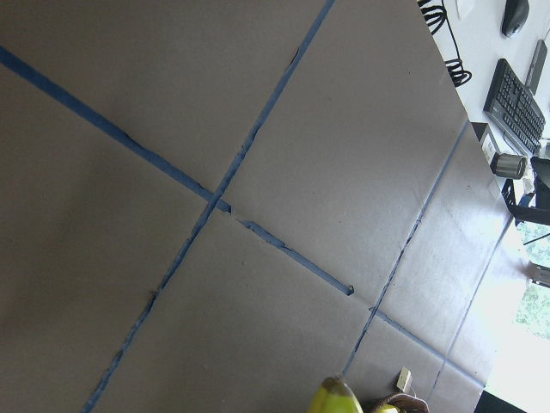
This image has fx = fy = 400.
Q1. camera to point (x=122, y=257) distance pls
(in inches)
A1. About 14.2 in

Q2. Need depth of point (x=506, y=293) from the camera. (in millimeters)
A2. About 1142 mm

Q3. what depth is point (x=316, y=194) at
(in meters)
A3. About 0.513 m

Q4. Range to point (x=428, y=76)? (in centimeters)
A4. About 62.6 cm

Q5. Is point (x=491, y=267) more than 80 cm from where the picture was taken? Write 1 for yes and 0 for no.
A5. 1

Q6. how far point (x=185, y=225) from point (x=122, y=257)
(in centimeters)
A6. About 6.6 cm

